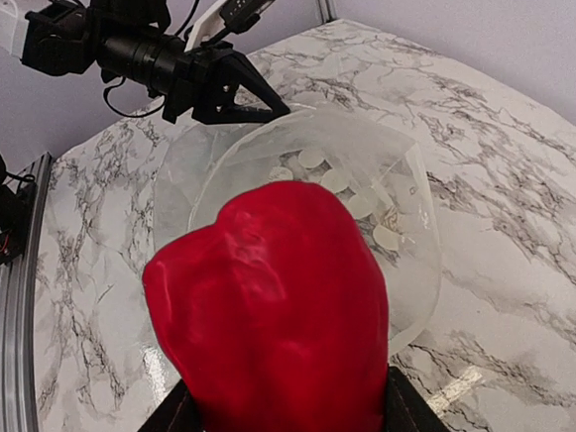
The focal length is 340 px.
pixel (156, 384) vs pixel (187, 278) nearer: pixel (187, 278)
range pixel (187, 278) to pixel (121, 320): 27.3cm
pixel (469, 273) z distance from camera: 24.9cm
